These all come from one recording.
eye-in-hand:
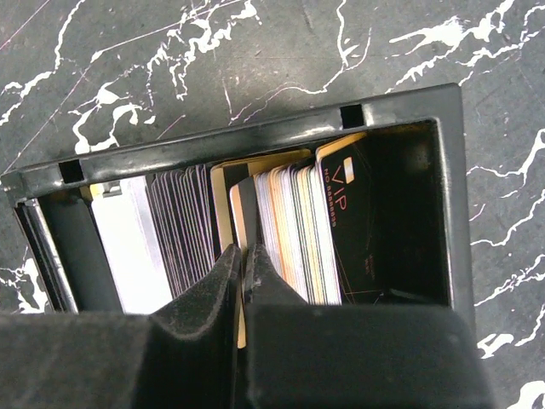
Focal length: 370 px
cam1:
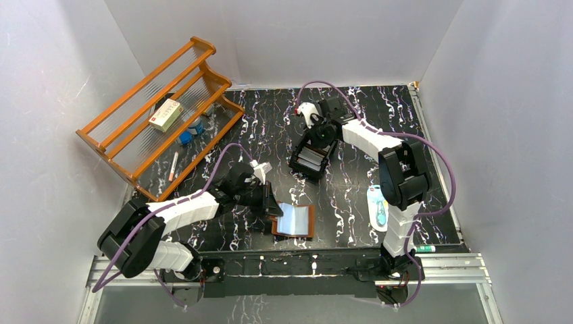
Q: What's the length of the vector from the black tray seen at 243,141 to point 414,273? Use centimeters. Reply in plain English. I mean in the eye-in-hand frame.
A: I'd say 10.2cm.
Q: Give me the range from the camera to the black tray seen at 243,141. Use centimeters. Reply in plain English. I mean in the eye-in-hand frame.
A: Roughly 14.1cm.
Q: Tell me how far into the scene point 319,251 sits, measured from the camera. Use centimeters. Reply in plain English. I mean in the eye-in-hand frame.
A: Its depth is about 16.9cm.
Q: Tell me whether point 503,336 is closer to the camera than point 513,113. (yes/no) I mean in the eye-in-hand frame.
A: No.
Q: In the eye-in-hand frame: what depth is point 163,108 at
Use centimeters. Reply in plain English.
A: It's roughly 18.6cm from the lens.
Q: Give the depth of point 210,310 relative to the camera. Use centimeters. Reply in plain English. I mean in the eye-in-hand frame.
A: Its depth is about 7.9cm.
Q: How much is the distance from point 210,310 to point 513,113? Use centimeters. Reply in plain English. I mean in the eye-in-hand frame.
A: Roughly 19.4cm.
